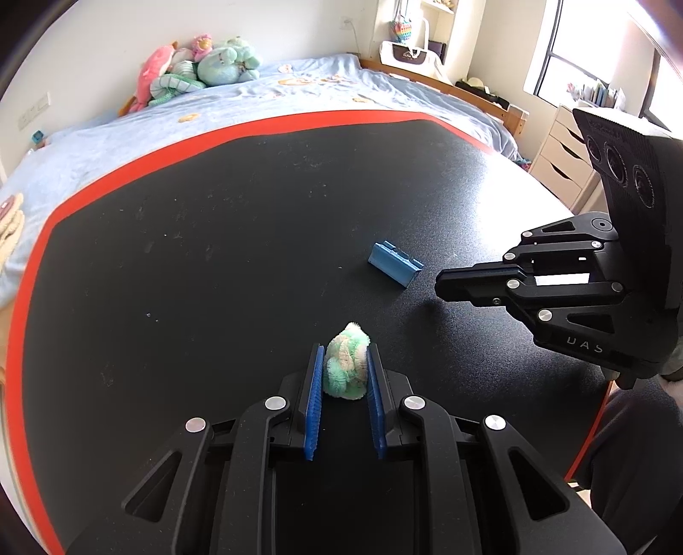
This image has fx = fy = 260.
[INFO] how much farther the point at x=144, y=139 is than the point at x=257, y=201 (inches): 9.5
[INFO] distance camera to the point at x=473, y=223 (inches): 8.6
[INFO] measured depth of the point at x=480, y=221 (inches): 8.7
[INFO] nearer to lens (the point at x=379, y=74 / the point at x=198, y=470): point at x=198, y=470
